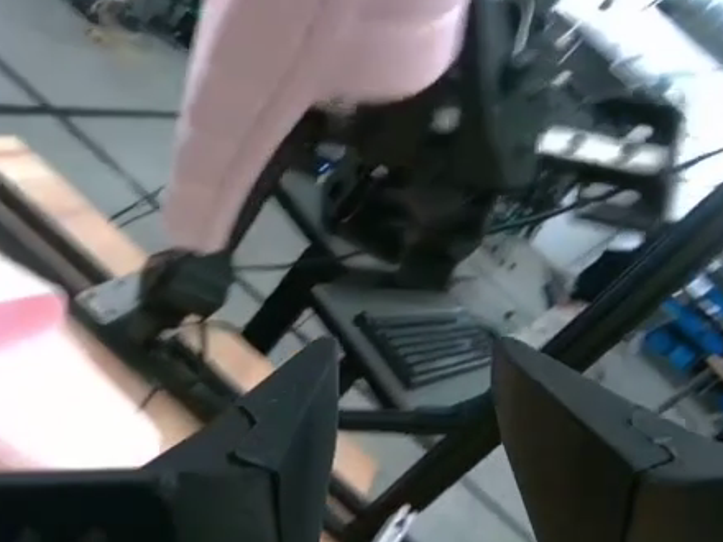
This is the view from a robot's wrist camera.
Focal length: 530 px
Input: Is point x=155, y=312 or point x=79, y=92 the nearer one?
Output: point x=155, y=312
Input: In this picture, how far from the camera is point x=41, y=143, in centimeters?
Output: 236 centimeters
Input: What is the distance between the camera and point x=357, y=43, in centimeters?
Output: 15 centimeters
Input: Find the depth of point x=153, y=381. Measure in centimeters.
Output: 63 centimeters
